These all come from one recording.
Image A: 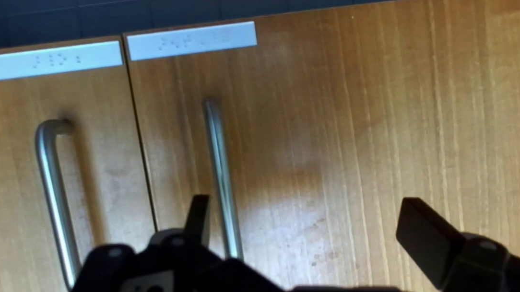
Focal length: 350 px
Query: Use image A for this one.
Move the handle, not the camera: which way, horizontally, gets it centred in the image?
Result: right
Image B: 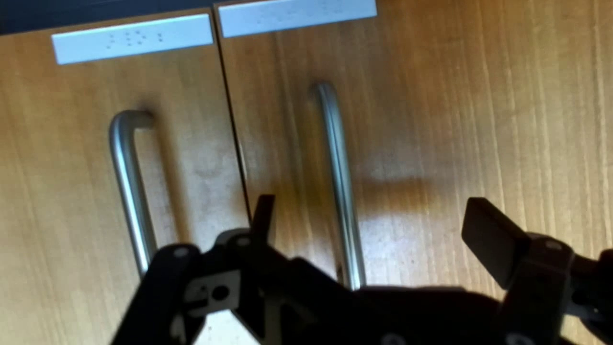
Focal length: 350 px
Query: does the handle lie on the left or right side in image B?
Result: left
